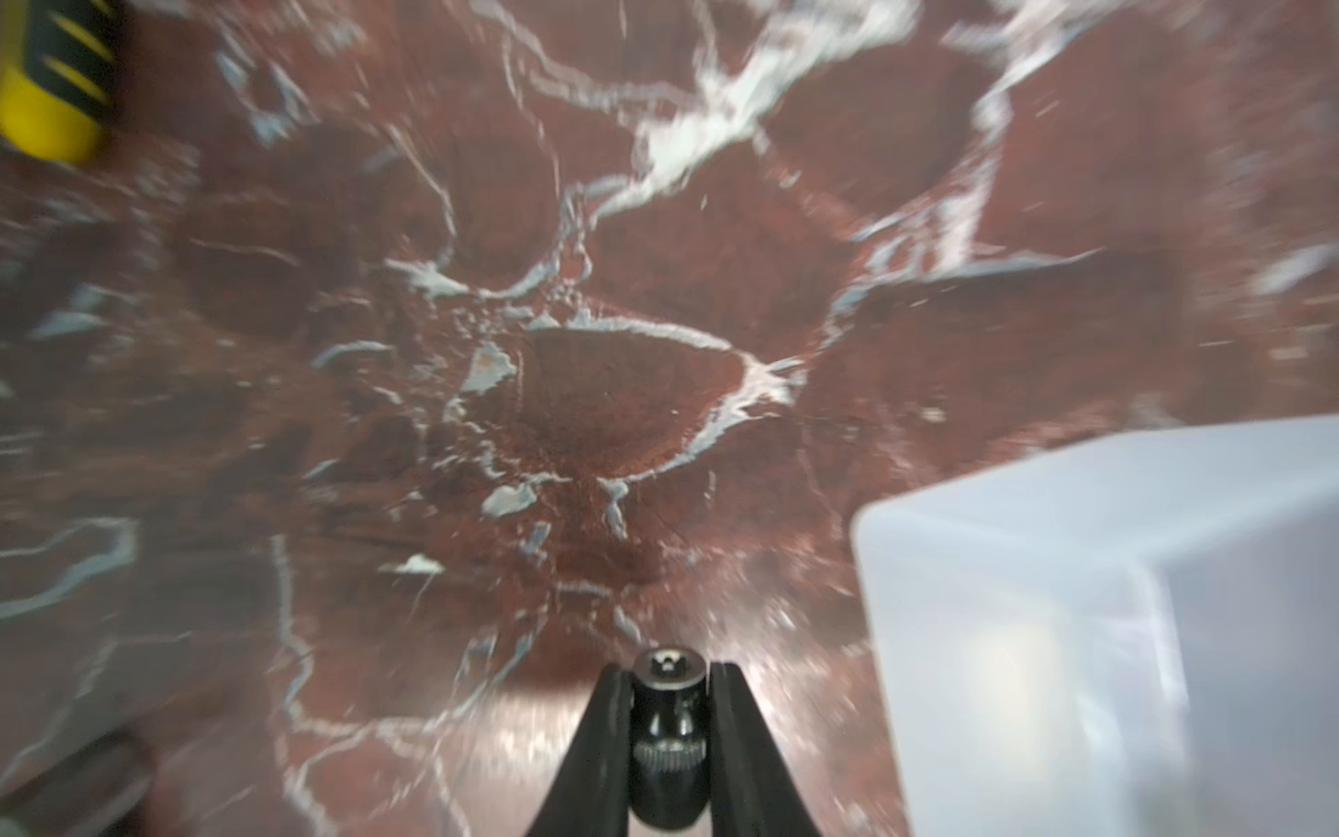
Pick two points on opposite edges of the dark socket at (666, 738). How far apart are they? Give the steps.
Actual size ≈ 1.2 cm
Edges: (631, 738), (708, 739)
Apparent size = √((708 - 631)² + (739 - 738)²) = 77 px
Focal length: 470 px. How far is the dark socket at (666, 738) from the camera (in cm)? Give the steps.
Distance from the camera = focal length · actual size / apparent size = 470 · 1.2 / 77 = 7.3 cm
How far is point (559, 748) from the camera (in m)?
0.122
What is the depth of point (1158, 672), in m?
0.144
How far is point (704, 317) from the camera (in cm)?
12.9
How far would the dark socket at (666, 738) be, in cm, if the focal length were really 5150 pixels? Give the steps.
Distance from the camera = focal length · actual size / apparent size = 5150 · 1.2 / 77 = 80.3 cm
